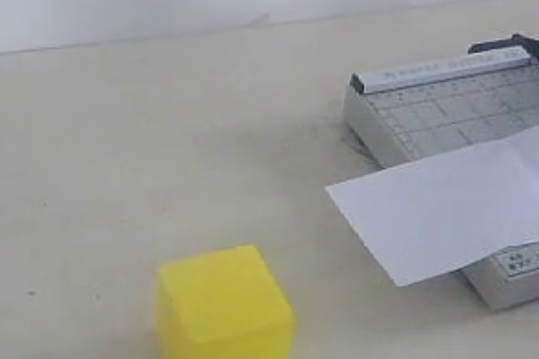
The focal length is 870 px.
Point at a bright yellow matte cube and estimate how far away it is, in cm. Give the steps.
Location: (224, 314)
Endpoints: (161, 339), (287, 304)
Span in pixels = √((287 - 161)² + (339 - 304)²) = 131 px
True span ≈ 7.9 cm
Depth = focal length × true span / span in pixels = 870 × 7.9 / 131 = 52.5 cm
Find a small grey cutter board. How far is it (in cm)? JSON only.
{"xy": [419, 110], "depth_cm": 67.5}
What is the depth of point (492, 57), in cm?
72.5
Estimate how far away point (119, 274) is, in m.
0.571
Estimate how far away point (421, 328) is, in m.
0.577
